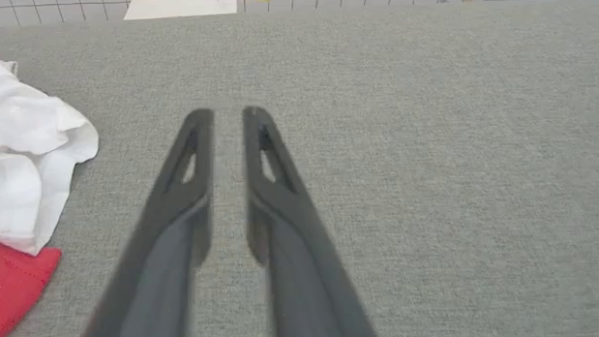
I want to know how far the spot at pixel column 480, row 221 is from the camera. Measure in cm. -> 26.4 cm
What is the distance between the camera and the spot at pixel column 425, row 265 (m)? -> 0.246 m
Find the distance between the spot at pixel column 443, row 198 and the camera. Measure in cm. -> 27.3 cm
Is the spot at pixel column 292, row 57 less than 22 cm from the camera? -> no
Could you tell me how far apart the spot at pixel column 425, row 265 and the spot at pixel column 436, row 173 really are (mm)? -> 60 mm
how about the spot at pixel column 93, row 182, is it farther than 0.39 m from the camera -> no
